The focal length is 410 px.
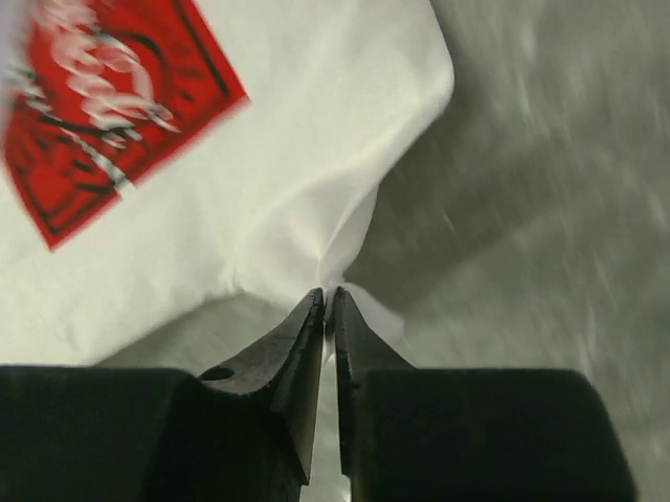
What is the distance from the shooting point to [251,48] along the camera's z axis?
1.065ft

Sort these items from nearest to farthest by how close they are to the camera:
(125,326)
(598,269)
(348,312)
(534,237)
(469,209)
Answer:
(348,312) < (598,269) < (534,237) < (469,209) < (125,326)

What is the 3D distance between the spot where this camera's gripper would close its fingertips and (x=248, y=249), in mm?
176

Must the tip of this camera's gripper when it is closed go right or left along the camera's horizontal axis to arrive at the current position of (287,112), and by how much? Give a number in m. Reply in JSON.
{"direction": "left", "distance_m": 0.038}

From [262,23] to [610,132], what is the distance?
0.858ft

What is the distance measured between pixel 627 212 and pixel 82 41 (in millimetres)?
456

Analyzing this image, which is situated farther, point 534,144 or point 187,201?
point 187,201

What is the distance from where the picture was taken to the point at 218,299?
33.4 cm

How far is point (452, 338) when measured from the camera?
291 mm

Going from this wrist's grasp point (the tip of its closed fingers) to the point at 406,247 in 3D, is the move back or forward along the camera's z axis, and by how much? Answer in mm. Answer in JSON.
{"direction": "forward", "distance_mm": 167}

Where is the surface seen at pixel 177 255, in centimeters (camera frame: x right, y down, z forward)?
(-14.1, 0.6, 34.9)

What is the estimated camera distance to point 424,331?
30.2cm

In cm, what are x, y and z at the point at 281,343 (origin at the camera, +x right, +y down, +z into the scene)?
(-1.4, 2.2, 9.5)

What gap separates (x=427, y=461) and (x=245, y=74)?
13.62 inches

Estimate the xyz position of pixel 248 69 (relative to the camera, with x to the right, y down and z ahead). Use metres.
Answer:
(-0.075, -0.143, 0.327)

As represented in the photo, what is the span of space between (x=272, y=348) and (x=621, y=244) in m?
0.241

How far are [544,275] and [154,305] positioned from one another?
312 millimetres

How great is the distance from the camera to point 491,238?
11.24 inches

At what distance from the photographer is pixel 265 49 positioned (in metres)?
0.322

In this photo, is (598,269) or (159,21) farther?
(159,21)

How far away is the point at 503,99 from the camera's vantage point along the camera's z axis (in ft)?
0.957

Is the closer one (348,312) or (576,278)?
(348,312)

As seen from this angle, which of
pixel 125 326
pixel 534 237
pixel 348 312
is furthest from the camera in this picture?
pixel 125 326

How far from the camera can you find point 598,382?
24.4cm

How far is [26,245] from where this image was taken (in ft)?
1.346

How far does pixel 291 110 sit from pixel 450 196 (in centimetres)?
13.9

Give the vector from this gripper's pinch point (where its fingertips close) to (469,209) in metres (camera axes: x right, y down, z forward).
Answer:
(0.096, -0.047, 0.146)
